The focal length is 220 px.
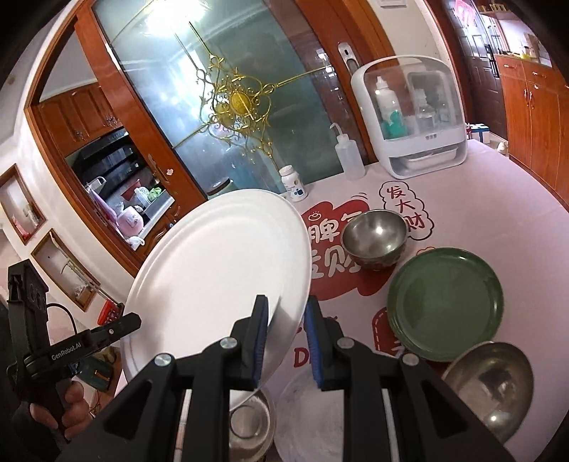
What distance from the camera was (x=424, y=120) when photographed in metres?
0.371

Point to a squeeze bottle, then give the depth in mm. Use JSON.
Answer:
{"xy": [349, 156], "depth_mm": 532}

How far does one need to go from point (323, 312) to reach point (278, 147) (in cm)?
53.6

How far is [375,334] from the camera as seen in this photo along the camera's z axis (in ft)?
0.853

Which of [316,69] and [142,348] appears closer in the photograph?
[142,348]

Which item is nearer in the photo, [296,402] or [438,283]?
[296,402]

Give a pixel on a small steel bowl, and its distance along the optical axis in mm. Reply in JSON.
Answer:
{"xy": [249, 423], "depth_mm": 228}

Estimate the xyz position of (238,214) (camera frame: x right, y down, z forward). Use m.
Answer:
(-0.048, -0.030, 0.215)

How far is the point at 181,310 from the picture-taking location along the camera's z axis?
189 millimetres

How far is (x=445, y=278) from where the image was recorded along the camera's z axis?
0.250m

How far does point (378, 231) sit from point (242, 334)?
316 millimetres

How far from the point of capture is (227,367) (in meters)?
0.069

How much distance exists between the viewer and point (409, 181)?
1.506 feet

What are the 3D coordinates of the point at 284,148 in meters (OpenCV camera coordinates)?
(-0.004, -0.309, 0.650)

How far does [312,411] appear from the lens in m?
0.210

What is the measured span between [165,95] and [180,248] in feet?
2.154

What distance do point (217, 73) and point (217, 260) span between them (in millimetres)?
626

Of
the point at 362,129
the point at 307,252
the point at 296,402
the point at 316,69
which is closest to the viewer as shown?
the point at 307,252

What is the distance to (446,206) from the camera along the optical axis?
1.142 feet

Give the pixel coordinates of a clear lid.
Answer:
(413,117)
